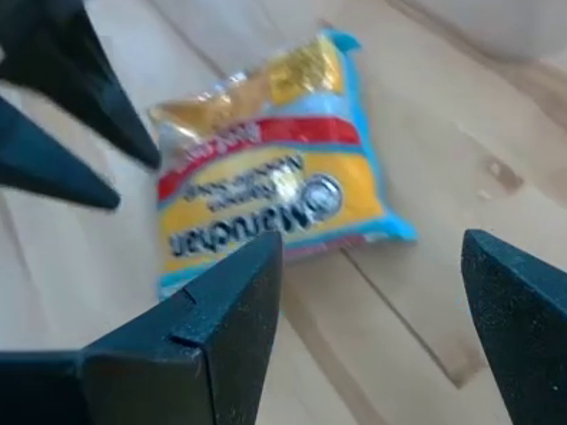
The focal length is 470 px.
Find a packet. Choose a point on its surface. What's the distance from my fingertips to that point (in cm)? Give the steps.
Where the fingertips would meet: at (384, 258), depth ~ 10.9 cm
Packet: at (271, 169), depth ~ 22.8 cm
Ahead = object depth - fingertip depth = 22.8 - 10.9 = 11.9 cm
Right of the fingertips ~ -4.3 cm
Down from the fingertips ~ -2.3 cm
Straight-line distance = sqrt(ahead**2 + right**2 + down**2) = sqrt(11.9**2 + (-4.3)**2 + (-2.3)**2) = 12.9 cm
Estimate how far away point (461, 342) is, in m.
0.202
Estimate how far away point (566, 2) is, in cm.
24.3
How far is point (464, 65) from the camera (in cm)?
25.2
